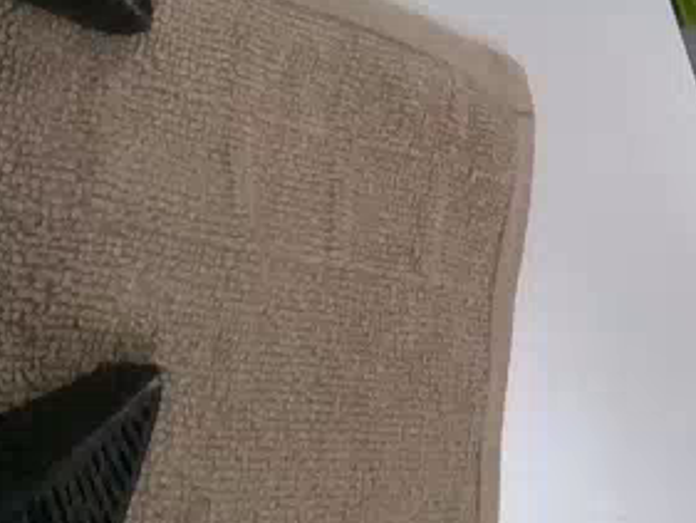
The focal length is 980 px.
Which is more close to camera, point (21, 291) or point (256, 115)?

point (21, 291)

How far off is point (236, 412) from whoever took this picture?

roughly 215 millimeters

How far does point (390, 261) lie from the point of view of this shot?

roughly 240 millimeters

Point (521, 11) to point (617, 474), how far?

roughly 144 millimeters

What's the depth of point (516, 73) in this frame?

roughly 268 millimeters

